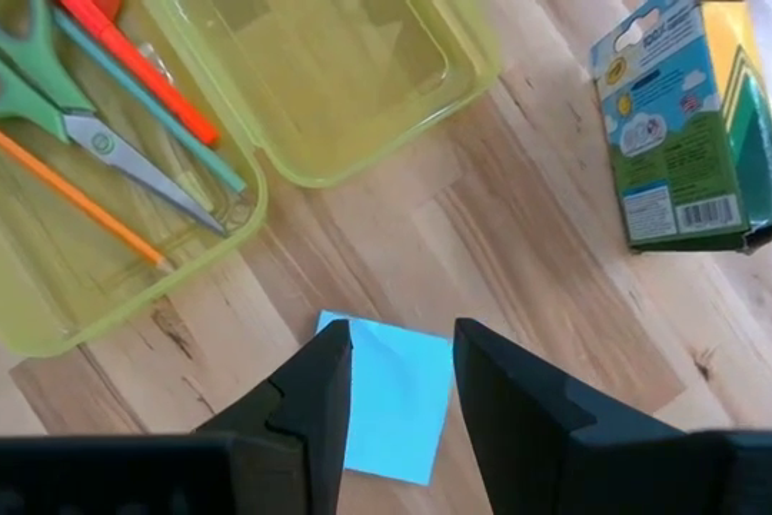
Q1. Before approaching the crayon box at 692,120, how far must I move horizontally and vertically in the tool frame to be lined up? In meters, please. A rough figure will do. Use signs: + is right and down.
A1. 0.13, -0.04

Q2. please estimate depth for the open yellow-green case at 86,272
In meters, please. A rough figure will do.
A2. 0.24

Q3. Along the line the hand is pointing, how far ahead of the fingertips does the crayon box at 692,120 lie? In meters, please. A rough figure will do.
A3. 0.12

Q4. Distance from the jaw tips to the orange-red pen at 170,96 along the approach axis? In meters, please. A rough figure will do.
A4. 0.16

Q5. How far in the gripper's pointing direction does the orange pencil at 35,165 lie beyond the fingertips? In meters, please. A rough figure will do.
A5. 0.14

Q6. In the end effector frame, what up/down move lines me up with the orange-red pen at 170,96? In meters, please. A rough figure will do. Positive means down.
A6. -0.05

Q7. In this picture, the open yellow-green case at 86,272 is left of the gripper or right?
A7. left

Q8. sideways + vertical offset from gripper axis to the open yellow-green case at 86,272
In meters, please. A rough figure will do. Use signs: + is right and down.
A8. -0.16, 0.04

